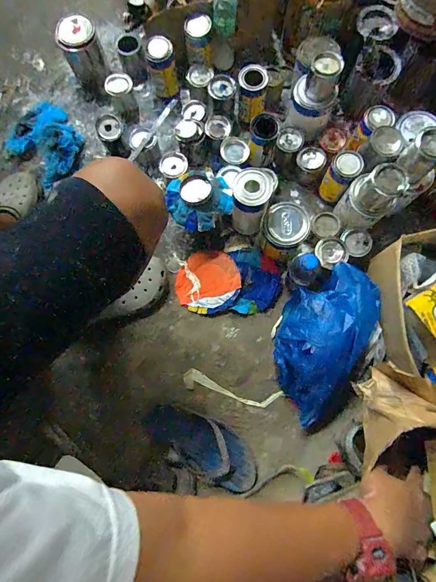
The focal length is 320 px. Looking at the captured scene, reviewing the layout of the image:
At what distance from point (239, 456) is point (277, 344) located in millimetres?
272

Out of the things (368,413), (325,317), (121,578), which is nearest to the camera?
(121,578)

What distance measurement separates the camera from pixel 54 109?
92.9 cm

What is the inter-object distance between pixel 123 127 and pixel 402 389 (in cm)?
88.4

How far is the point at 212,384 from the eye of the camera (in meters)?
0.80

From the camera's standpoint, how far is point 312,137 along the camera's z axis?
854 mm

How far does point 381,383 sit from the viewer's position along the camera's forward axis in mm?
586

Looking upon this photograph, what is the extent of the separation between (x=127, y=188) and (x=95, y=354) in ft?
1.65

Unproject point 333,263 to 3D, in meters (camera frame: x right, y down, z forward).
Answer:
(0.253, -0.061, 0.711)

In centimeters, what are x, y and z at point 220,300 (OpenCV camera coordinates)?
(0.7, 2.3, 81.4)

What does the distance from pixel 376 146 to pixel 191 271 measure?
51.0 centimetres

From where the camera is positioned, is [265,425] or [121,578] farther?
[265,425]

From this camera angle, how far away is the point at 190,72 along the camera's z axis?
2.857 ft

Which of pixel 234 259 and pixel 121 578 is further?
pixel 234 259

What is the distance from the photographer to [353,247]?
30.34 inches

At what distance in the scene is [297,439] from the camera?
0.76m

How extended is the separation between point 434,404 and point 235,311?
447mm

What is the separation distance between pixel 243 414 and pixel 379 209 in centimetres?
56.9

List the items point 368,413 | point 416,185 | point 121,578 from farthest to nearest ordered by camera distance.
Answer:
1. point 416,185
2. point 368,413
3. point 121,578

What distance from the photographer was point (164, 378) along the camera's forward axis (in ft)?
2.63

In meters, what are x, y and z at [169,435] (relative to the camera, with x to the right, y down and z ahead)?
(-0.112, 0.334, 0.753)

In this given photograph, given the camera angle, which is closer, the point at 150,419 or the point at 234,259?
the point at 150,419

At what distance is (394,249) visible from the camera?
65.7cm
